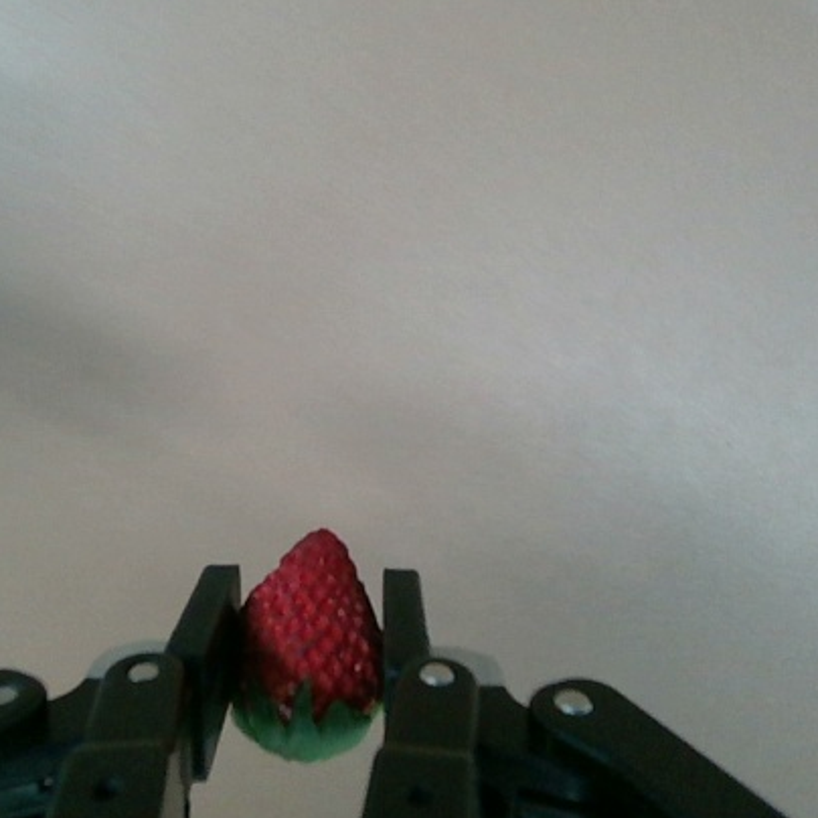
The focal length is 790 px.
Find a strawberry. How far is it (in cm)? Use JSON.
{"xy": [306, 632], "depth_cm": 13.6}
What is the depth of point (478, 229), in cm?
30.0
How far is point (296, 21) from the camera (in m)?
0.286
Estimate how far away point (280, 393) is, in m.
0.301
